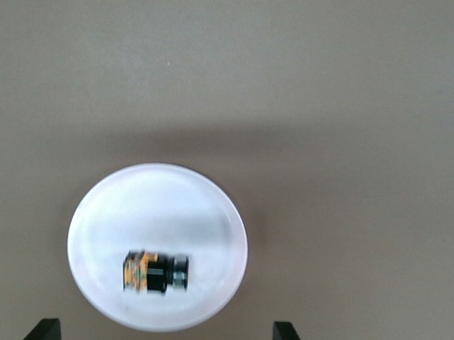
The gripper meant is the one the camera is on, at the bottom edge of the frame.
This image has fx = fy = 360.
**Left/right offset of the switch near column 155, row 273 with respect to the end effector?
A) 26 millimetres left B) 26 millimetres right**
A

**What up/down adjustment of the end effector, in its own frame, centers it on the plate near column 163, row 202?
A) 31 millimetres up B) 31 millimetres down**
A

**How far is the plate near column 163, row 202 from me, looking through this camera?
A) 576 millimetres B) 886 millimetres C) 375 millimetres D) 1362 millimetres**
C

**gripper pushed 98 millimetres where it points... still short of the switch near column 155, row 273?
A) No B) Yes**
B

**Which way should I jog the tool to line it up with the plate near column 163, row 202, left or right?
A) right B) left**
B

